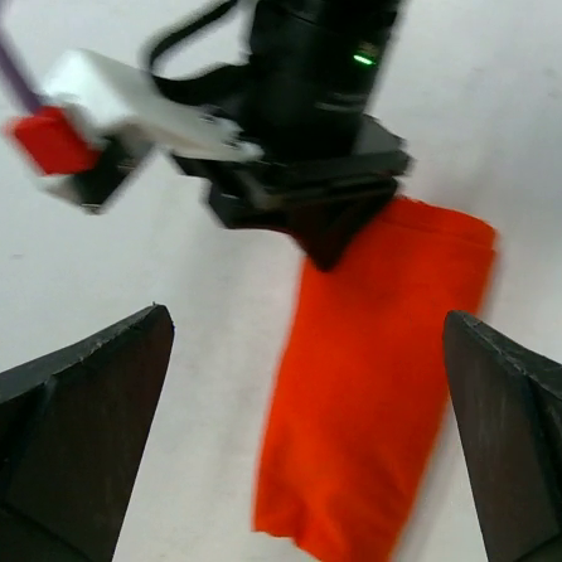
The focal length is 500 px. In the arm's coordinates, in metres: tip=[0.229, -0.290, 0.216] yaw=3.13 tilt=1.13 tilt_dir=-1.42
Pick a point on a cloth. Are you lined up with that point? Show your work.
Cloth: at (361, 395)
Spot straight below the gripper: (396, 345)
Gap right in the picture: about -0.021 m
Gap up in the picture: about -0.028 m
Picture right, in the arm's axes = (cos(yaw), sin(yaw)) = (cos(3.13), sin(3.13)) = (-1.000, 0.012)
Picture up, in the arm's axes = (-sin(yaw), cos(yaw)) = (-0.012, -1.000)
Move = gap right * picture right + gap up * picture up = -0.021 * (-1.000, 0.012) + (-0.028) * (-0.012, -1.000) = (0.021, 0.028) m
Target = tip + move = (0.229, -0.290) + (0.021, 0.028) = (0.250, -0.262) m
Length of the move = sqrt(0.021^2 + 0.028^2) = 0.035 m
Lined up (within 0.02 m)? 0.035 >= 0.02, so no
